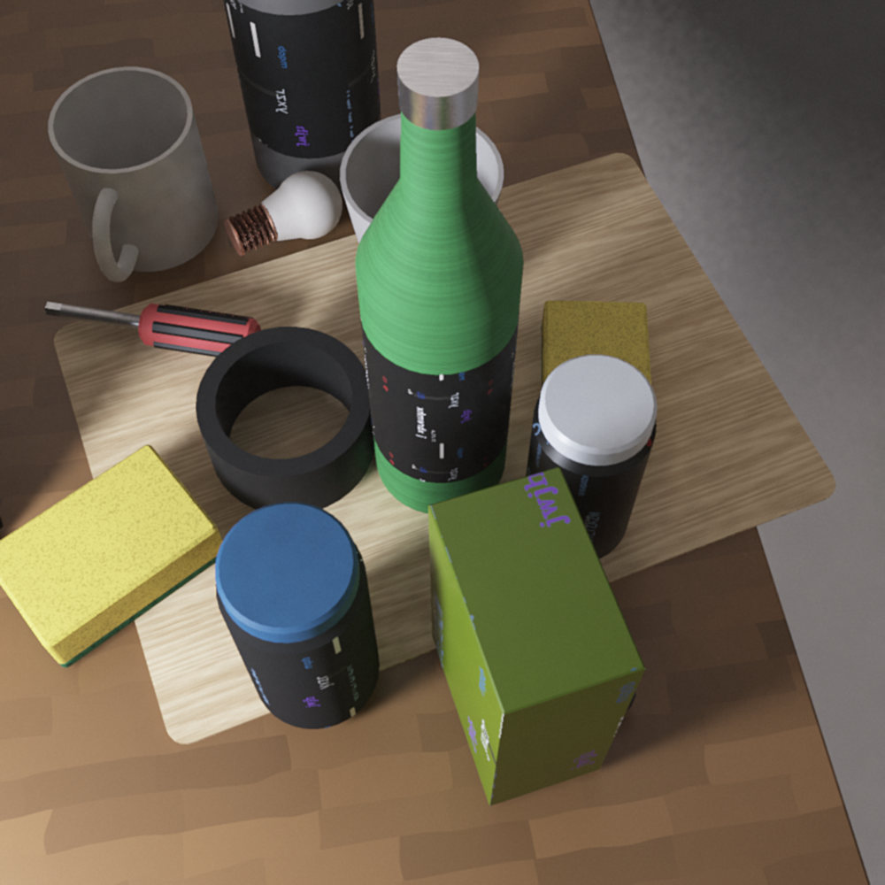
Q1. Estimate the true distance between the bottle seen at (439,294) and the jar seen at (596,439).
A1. About 10.7 cm, straight-line.

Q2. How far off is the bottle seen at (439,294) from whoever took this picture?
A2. 50.9 cm or so.

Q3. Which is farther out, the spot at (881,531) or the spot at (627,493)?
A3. The spot at (881,531) is further away.

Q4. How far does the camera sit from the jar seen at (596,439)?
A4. The jar seen at (596,439) sits about 55.7 cm away.

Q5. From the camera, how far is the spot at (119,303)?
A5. 75.7 cm, roughly.

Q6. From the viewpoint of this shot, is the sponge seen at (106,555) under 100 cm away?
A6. Yes

